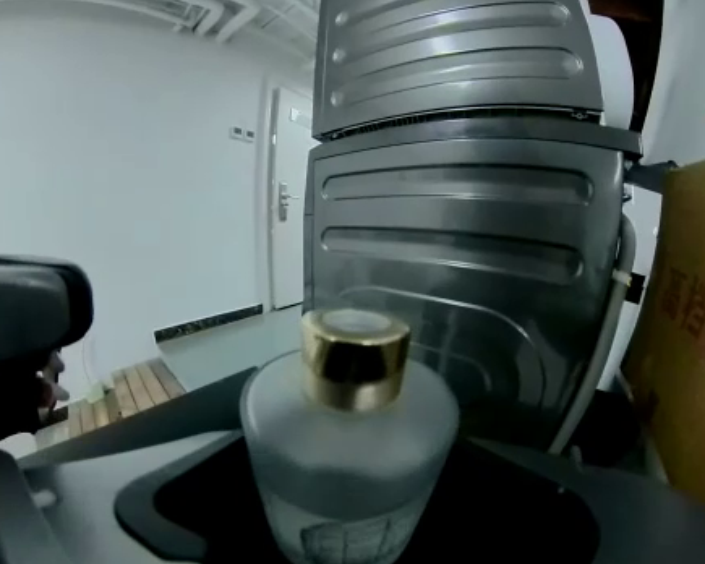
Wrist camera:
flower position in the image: Not in frame
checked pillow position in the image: Checked pillow not found
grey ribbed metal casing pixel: (456, 151)
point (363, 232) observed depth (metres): 0.408
